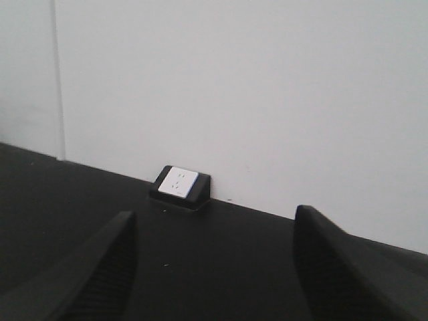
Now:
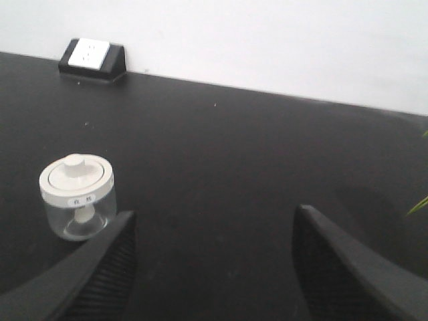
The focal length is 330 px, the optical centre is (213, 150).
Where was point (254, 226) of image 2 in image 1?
out of view
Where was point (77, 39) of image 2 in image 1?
[169, 166]
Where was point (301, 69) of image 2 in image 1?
[403, 217]
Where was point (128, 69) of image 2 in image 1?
[211, 197]
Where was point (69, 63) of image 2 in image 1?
[160, 189]
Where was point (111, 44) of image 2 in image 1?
[199, 174]
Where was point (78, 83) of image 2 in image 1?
[164, 210]
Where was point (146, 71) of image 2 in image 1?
[229, 200]
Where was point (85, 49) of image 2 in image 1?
[176, 177]
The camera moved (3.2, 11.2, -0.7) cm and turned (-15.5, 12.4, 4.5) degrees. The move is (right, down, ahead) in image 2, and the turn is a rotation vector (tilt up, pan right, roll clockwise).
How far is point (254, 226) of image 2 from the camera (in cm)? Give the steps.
Match in image 1: out of view, so can't triangulate
Depth by eye ≈ 46.1 cm
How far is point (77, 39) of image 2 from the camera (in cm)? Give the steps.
Match in image 1: (169, 166)
Lens distortion: small
With the camera's turn undone = (169, 166) rotated by (15.5, -12.4, -4.5) degrees = (88, 80)
Disparity in y = 80 − 39 = 41 px
Pixels from centre = 80 − 150 = -70 px
Depth = (focal length × move down − pixels from centre × move ahead) / disparity = (330 × 11.2 − (-70) × (-0.7)) / 41 = (3696 − 49) / 41 = 3647 / 41 = 89.0 cm
